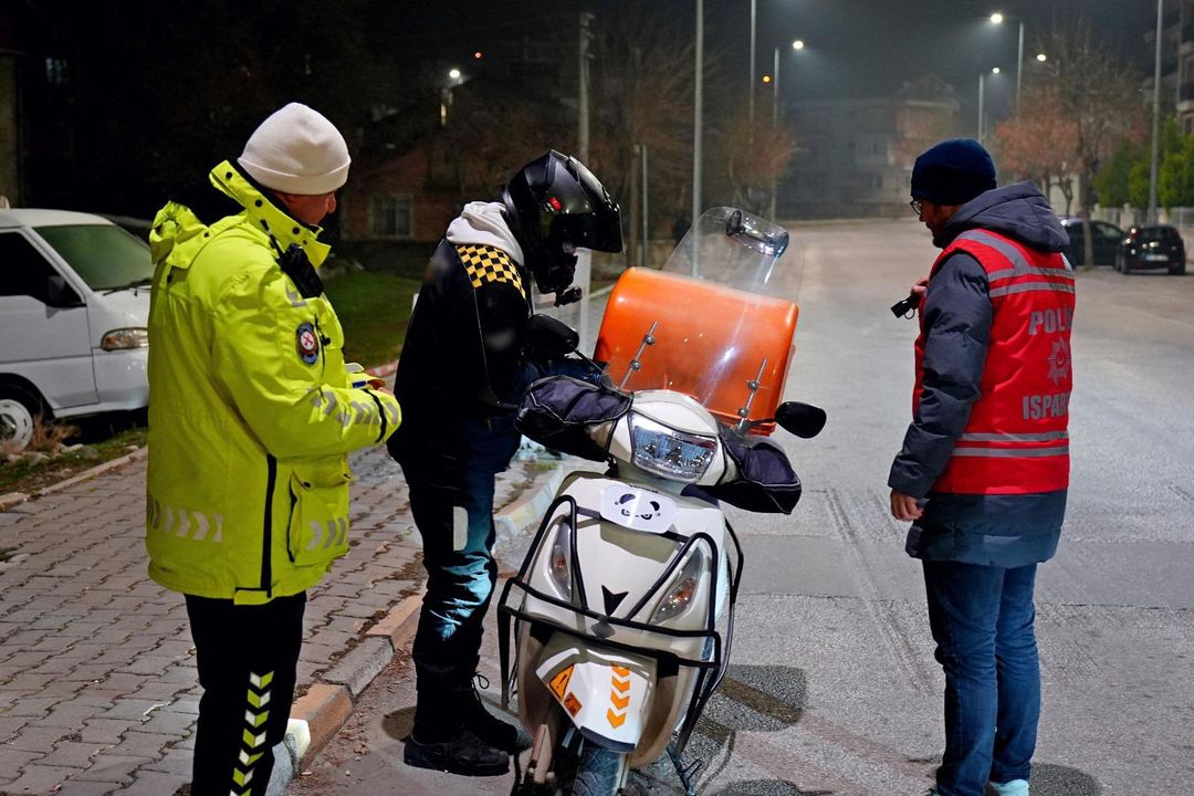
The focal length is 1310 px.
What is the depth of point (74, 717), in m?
4.53
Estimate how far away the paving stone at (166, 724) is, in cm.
446.9
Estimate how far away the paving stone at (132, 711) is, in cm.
460.5
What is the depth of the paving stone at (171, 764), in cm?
412.9
